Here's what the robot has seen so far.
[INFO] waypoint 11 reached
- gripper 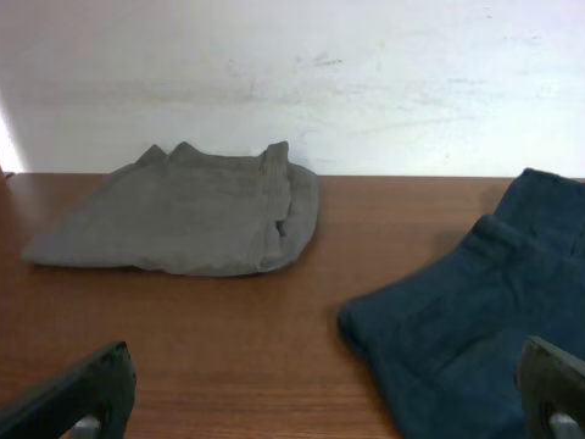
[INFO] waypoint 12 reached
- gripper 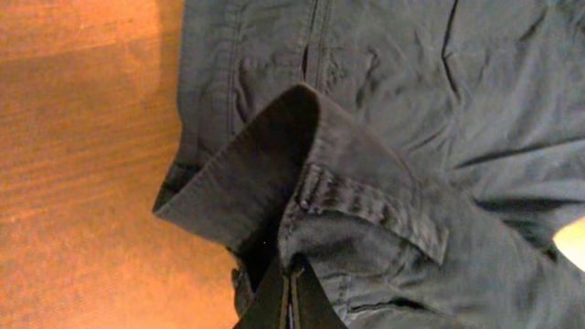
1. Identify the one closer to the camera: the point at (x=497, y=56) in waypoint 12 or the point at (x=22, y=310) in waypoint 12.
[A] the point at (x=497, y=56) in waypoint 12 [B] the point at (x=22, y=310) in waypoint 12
B
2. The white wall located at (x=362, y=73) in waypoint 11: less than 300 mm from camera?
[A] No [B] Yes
A
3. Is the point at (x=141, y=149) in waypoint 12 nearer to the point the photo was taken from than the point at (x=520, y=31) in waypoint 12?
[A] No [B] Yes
B
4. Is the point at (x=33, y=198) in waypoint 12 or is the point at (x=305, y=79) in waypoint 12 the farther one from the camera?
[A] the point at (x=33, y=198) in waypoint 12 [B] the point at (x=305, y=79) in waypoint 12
B
